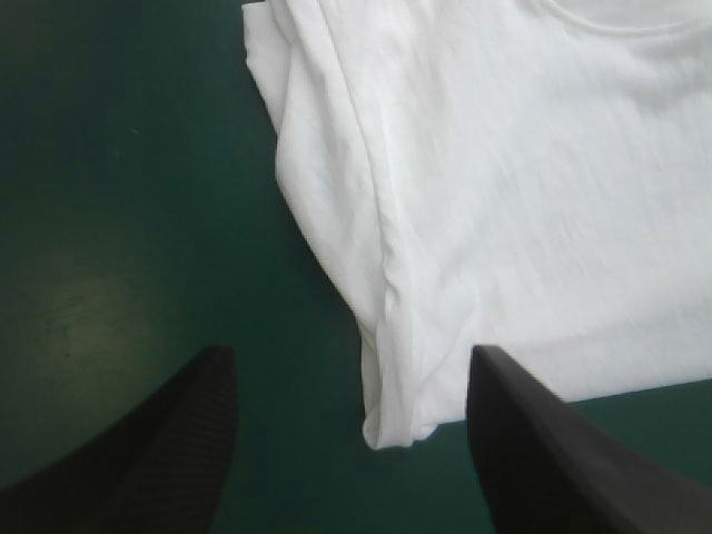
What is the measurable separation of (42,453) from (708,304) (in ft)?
1.097

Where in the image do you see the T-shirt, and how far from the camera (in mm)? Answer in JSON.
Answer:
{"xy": [467, 223], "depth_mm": 271}

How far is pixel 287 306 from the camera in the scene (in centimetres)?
26.9

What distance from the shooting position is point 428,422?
265 millimetres

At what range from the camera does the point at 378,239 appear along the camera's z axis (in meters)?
0.235

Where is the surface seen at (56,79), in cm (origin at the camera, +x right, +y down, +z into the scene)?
(-13.7, -7.4, 25.8)

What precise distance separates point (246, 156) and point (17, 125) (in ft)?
0.346

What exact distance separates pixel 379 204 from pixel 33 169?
0.163m

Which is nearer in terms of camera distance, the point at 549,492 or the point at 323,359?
the point at 549,492

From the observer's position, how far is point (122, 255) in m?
0.264

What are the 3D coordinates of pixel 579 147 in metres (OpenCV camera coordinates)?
(0.111, -0.045, 0.272)

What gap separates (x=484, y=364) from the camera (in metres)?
0.106

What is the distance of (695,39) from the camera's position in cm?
26.8

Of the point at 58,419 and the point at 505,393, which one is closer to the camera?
the point at 505,393

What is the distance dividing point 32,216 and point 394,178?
0.171 m

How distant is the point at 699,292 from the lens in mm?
279

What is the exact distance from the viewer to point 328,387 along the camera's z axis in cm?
27.2

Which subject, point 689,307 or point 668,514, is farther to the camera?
point 689,307
